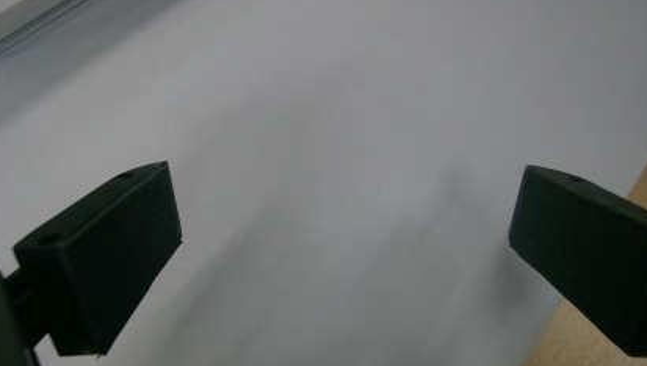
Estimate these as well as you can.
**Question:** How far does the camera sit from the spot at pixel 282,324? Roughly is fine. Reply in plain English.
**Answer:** Approximately 4 inches.

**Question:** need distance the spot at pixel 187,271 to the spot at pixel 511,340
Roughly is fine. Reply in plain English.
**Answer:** They're about 4 inches apart.

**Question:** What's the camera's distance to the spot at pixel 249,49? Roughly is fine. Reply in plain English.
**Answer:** About 6 inches from the camera.

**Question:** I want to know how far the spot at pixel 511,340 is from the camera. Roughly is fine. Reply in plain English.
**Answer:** Looks like 4 inches.

